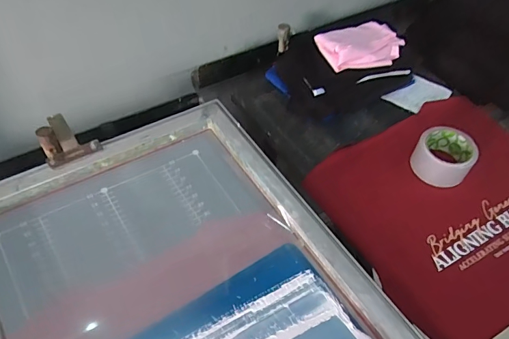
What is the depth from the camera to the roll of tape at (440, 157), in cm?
69.9
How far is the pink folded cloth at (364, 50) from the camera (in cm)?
73.8
